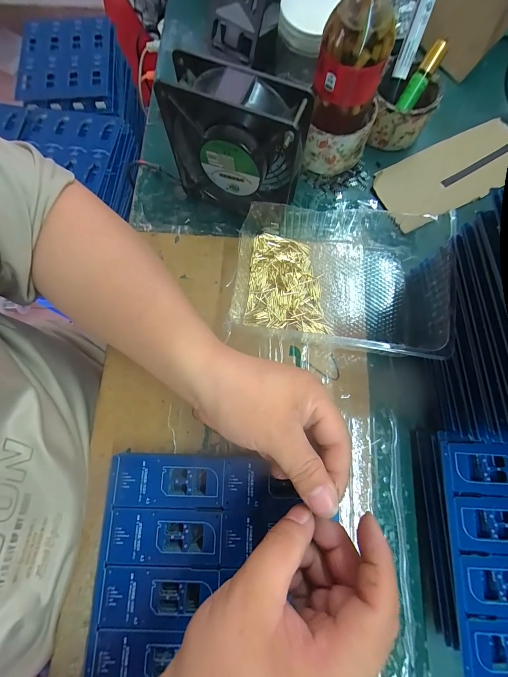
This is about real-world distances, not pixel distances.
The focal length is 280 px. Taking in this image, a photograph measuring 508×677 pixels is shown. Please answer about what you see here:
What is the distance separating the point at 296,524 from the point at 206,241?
27.3 cm

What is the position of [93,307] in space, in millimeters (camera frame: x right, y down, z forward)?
(-128, -24, 227)

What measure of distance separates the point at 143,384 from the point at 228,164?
0.736 ft

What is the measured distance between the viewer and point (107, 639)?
0.22 meters

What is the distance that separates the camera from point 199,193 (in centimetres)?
31.8

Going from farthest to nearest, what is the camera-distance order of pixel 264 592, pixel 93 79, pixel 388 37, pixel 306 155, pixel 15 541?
1. pixel 93 79
2. pixel 306 155
3. pixel 388 37
4. pixel 15 541
5. pixel 264 592

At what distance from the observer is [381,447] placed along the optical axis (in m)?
0.27

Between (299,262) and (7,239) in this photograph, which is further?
(299,262)

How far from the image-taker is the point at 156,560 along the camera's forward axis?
227 mm

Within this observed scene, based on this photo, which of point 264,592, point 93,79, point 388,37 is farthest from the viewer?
point 93,79

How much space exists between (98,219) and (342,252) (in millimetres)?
239

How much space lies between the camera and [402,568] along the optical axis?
24.5 cm

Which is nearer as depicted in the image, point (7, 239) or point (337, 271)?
point (7, 239)

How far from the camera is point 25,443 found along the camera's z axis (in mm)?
218

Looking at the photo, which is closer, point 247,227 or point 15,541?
point 15,541

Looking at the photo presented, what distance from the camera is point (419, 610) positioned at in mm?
237

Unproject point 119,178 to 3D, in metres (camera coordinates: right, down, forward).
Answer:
(-0.238, -0.283, 0.503)

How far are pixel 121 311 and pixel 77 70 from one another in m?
0.60

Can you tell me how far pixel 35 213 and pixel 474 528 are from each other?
1.395 feet

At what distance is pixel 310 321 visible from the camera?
0.942 feet

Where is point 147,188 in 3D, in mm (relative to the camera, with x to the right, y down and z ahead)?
(-124, -175, 331)

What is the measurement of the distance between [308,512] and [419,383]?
164 mm

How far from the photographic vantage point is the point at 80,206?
0.803 feet
